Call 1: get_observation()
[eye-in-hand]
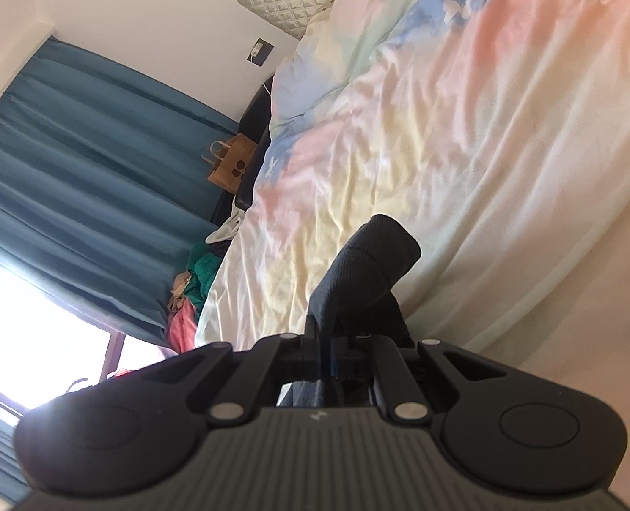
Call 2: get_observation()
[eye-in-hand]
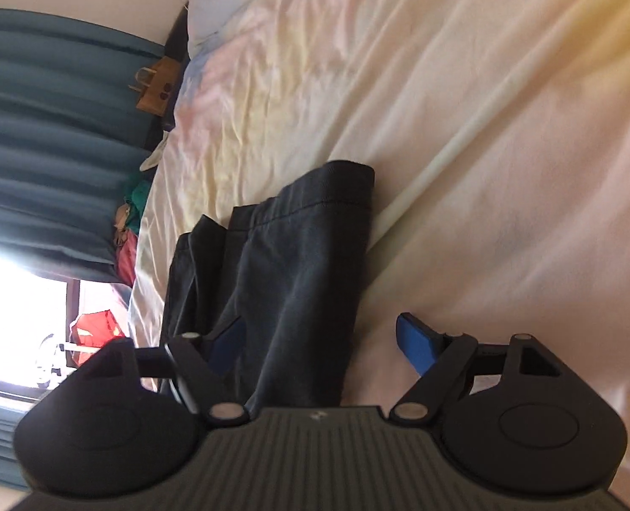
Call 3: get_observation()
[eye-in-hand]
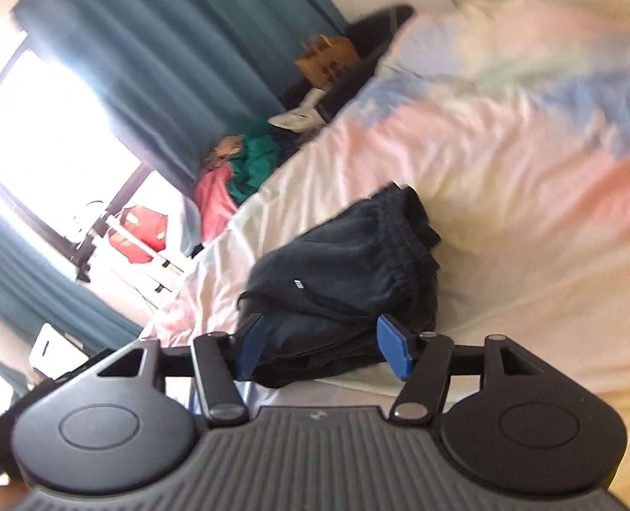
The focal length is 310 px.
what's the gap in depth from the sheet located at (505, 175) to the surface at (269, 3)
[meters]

1.0m.

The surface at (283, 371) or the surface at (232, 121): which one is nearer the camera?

The surface at (283, 371).

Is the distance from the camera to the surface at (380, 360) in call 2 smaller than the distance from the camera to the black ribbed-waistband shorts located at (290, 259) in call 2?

Yes.

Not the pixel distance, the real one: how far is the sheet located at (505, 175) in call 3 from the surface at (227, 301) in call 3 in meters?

0.6m.

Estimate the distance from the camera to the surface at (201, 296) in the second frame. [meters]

0.3m.

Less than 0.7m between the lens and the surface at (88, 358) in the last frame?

No.

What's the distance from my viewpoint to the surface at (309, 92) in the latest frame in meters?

1.7m.

